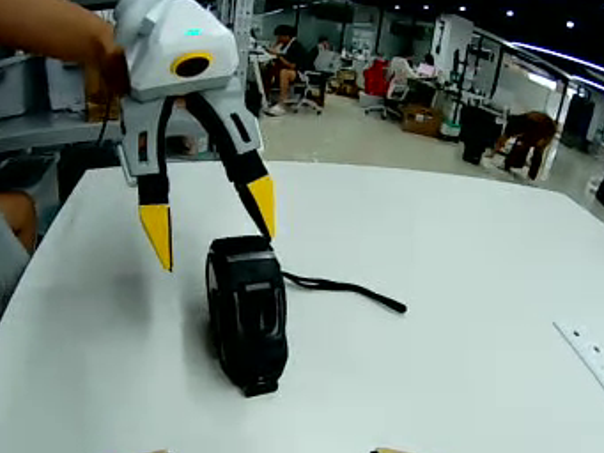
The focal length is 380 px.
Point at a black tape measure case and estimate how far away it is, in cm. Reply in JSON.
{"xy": [243, 269], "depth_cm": 22.9}
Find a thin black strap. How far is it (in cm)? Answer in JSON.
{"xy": [302, 282], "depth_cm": 35.3}
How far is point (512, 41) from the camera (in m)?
4.266
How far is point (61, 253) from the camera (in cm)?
35.8
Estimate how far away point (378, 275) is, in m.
0.384
